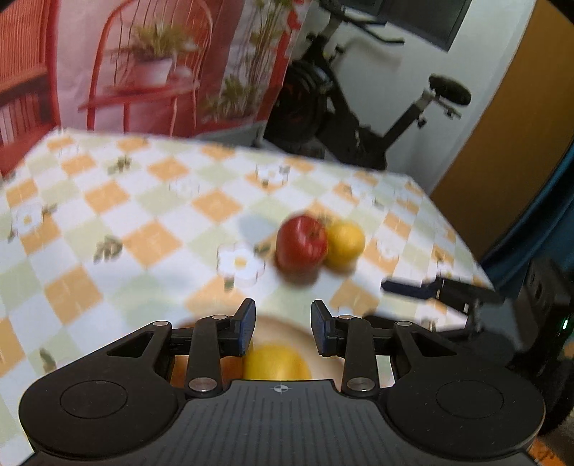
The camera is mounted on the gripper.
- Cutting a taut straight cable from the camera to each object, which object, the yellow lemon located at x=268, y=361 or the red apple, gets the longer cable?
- the red apple
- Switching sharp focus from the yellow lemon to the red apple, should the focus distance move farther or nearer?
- farther
